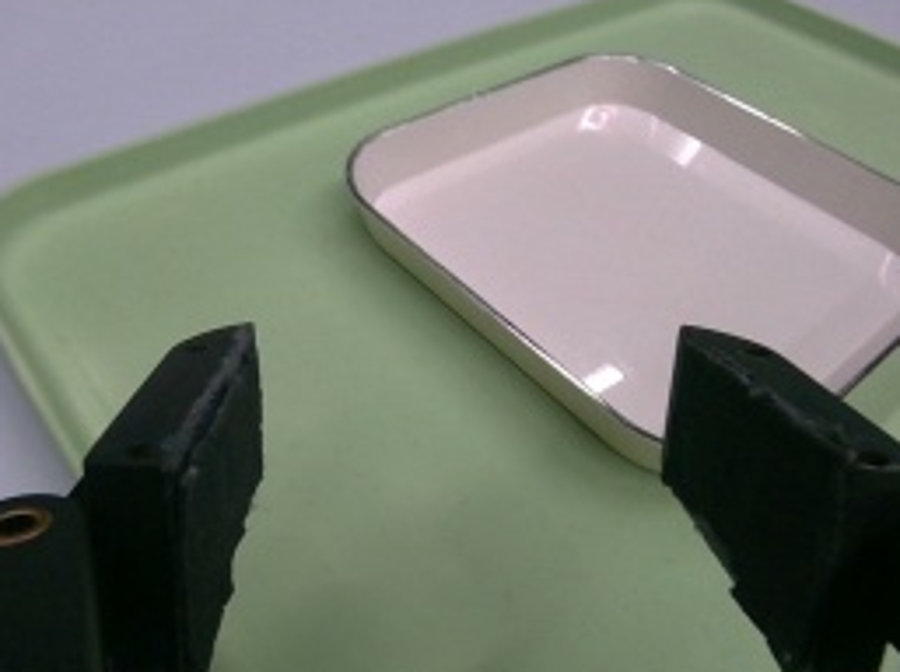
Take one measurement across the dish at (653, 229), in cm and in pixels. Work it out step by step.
Physical size ~ 15.5 cm
Opposite edges: (502, 89), (848, 390)
Size in pixels = sqrt((848 - 502)**2 + (390 - 89)**2) = 459 px
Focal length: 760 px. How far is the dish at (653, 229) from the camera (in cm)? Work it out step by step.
Distance from the camera = focal length * physical size / size in pixels = 760 * 15.5 / 459 = 25.7 cm
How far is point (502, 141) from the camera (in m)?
0.282
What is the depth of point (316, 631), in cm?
15.3
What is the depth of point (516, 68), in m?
0.323
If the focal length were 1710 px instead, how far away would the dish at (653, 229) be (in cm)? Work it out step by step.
Distance from the camera = focal length * physical size / size in pixels = 1710 * 15.5 / 459 = 57.7 cm
